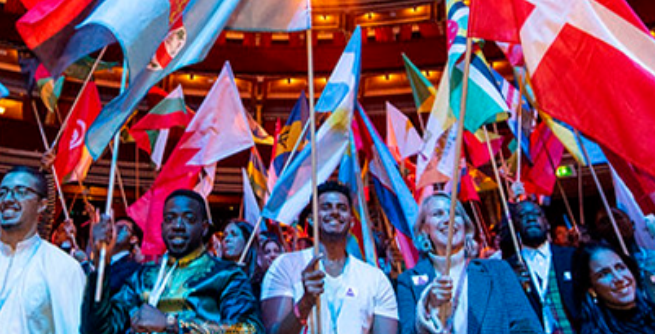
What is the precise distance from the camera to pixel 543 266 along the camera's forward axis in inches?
196

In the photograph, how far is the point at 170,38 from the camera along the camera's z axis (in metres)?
3.58

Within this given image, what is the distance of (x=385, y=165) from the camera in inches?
250

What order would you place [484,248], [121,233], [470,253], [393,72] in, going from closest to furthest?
[470,253] < [121,233] < [484,248] < [393,72]

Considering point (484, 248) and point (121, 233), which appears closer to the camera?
point (121, 233)

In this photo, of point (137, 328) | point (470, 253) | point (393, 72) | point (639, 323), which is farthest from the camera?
point (393, 72)

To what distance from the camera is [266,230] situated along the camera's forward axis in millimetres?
7855

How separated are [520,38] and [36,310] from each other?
9.39 feet

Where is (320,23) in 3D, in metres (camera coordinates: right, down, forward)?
(-0.33, -4.72, 19.85)

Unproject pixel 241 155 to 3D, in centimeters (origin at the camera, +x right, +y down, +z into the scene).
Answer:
(-275, -38, 1886)

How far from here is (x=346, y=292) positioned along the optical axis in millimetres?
3462

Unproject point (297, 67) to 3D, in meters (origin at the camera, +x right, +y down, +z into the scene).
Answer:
(-1.06, -3.24, 19.60)

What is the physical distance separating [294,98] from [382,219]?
9.58 meters

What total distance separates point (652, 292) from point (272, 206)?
2.57 meters

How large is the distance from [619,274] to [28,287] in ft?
10.5

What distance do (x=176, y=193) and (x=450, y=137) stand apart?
3359 millimetres

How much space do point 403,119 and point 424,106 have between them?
1.24 metres

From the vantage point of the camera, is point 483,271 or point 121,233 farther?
point 121,233

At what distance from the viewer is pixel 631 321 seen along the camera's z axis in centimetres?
358

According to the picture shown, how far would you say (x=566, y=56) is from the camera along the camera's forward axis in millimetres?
3139

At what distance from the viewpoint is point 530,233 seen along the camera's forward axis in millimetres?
5150

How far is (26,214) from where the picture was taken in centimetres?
324

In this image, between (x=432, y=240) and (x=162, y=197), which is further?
(x=162, y=197)
